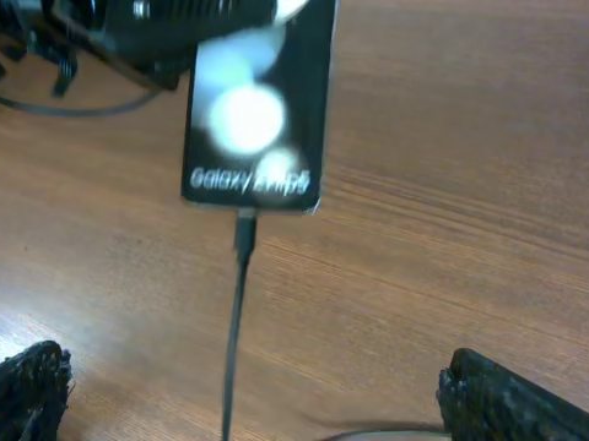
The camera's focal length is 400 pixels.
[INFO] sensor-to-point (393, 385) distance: 13.5in
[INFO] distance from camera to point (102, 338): 15.6in
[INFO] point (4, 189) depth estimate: 19.7in
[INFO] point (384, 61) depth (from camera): 18.9in
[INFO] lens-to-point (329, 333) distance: 14.4in
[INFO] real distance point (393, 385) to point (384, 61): 14.0in
